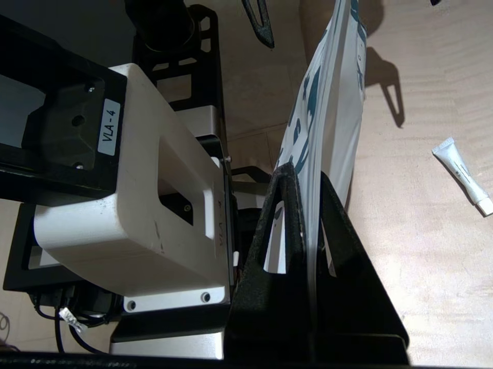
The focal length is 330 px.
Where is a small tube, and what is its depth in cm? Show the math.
Location: (446, 151)
Edges: (441, 143), (489, 215)
Size in pixels = √((489 - 441)² + (215 - 143)²) = 87 px
Physical size ≈ 7.2 cm
Depth = focal length · physical size / size in pixels = 330 · 7.2 / 87 = 27.3 cm
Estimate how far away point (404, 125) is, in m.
0.32
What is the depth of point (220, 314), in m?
0.39
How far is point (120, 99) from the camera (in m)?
0.23
